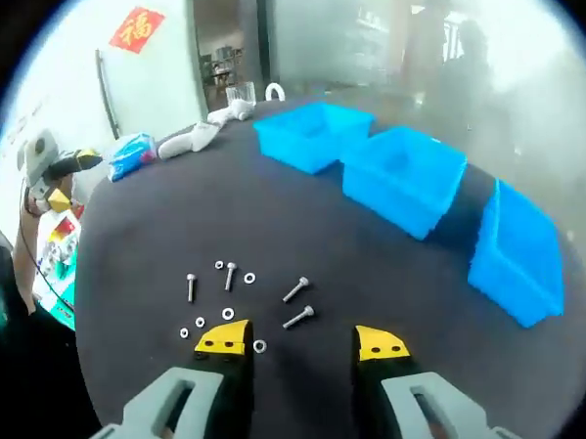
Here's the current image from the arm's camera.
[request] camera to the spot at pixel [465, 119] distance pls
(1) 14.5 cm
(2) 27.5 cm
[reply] 2
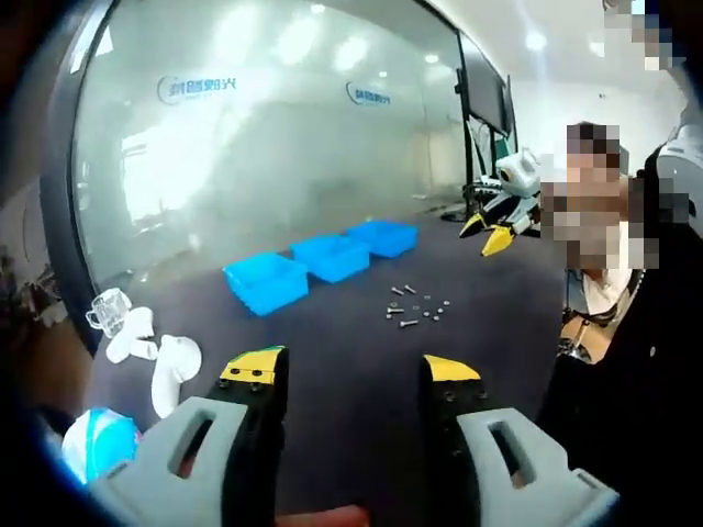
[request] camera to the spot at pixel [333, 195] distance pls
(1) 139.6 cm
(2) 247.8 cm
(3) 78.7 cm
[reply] 3
